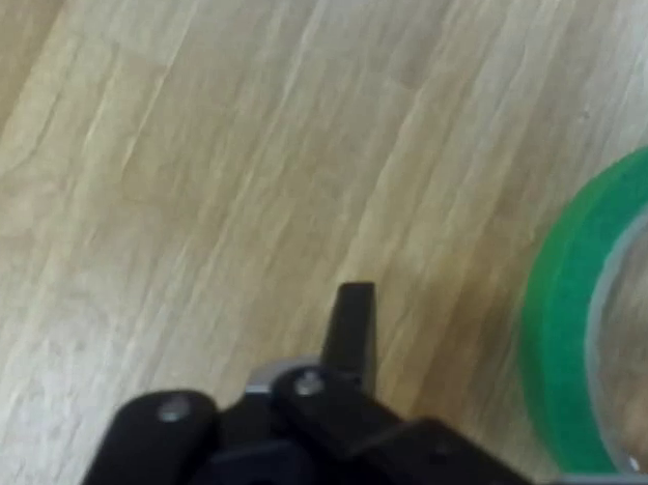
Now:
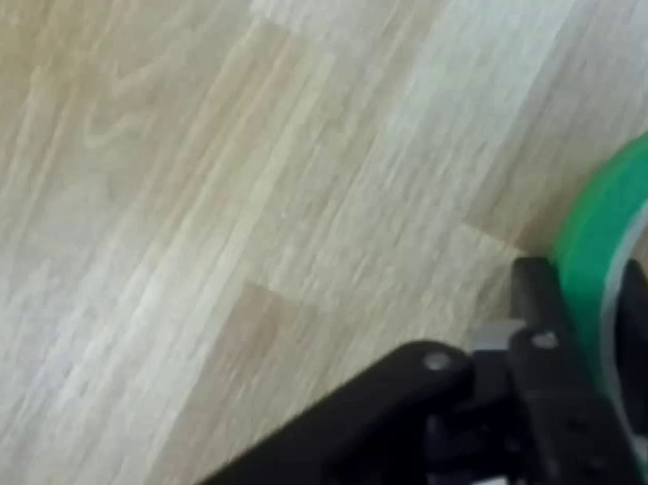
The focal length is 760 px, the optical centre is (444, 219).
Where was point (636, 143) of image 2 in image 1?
moved
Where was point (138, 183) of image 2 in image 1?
out of view
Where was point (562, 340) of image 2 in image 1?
on the gripper
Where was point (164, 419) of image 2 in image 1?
[567, 30]
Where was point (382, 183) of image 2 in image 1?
out of view
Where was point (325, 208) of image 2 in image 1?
out of view
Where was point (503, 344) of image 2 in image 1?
on the gripper
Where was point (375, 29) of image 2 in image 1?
out of view
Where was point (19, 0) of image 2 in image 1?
out of view
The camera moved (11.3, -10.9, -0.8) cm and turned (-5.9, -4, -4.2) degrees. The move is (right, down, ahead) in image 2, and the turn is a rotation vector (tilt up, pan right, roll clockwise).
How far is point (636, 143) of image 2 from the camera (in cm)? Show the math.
Same point in image 1: it moved, so can't triangulate
Estimated depth: about 16.6 cm
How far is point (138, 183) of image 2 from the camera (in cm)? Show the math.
Same point in image 1: out of view, so can't triangulate
Estimated depth: about 17.9 cm
